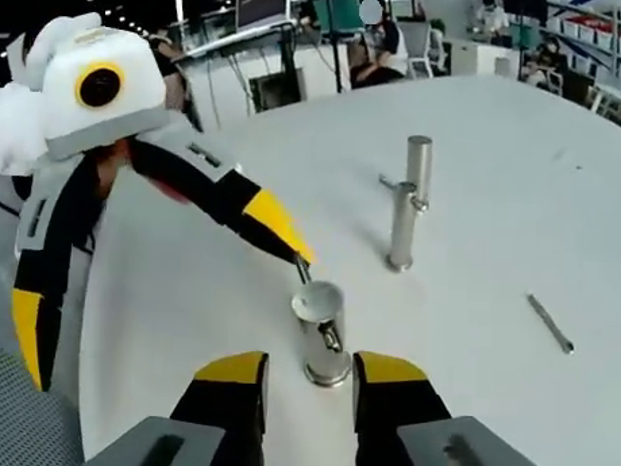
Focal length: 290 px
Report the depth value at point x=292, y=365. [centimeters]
The estimated depth of point x=292, y=365 from the camera is 14.7 cm.
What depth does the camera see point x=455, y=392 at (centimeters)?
From where the picture was taken, point x=455, y=392 is about 11.9 cm away.
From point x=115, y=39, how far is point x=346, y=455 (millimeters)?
The actual distance between point x=115, y=39 and point x=346, y=455 is close to 226 mm.
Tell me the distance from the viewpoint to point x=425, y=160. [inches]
From where the picture was taken, point x=425, y=160 is about 7.9 in away.
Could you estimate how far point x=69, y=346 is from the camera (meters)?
Point x=69, y=346 sits 0.170 m from the camera.
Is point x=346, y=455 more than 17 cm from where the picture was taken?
No
